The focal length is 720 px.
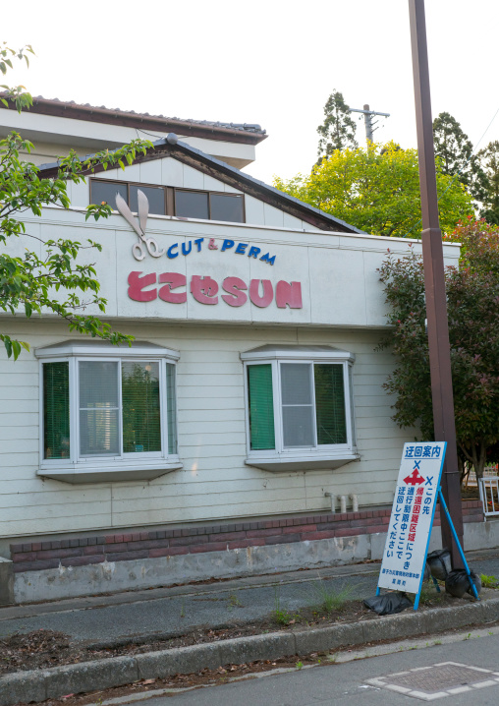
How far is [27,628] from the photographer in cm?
723

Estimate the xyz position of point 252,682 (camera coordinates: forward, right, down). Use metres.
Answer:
(5.79, 0.03, 2.66)

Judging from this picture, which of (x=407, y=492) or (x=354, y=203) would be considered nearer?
(x=407, y=492)

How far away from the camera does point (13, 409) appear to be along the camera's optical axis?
9688 mm

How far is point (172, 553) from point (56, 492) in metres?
1.81

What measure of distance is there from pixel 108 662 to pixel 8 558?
12.7 feet

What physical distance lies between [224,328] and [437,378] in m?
4.01

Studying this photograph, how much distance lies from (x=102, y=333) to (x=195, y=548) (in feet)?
12.5

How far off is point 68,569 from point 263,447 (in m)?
3.54

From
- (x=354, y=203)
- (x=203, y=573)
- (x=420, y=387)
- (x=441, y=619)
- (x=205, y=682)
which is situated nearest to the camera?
(x=205, y=682)

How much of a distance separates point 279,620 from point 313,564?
3.54 meters

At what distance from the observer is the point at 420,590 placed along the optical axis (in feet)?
23.9

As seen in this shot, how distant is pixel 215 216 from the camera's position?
1296 cm

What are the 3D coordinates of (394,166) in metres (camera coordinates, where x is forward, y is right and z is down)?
(29.72, 6.01, -7.72)

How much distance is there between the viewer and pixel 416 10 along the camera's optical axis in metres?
8.46

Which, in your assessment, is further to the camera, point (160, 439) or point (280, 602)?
point (160, 439)

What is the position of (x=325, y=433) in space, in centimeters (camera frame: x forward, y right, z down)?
(1149, 122, 128)

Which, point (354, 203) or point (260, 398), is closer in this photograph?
point (260, 398)

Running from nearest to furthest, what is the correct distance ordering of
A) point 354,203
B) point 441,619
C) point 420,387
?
point 441,619
point 420,387
point 354,203

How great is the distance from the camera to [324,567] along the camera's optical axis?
10391 millimetres

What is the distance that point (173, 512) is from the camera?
412 inches

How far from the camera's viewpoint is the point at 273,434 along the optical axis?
436 inches

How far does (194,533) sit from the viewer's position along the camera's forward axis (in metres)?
9.71
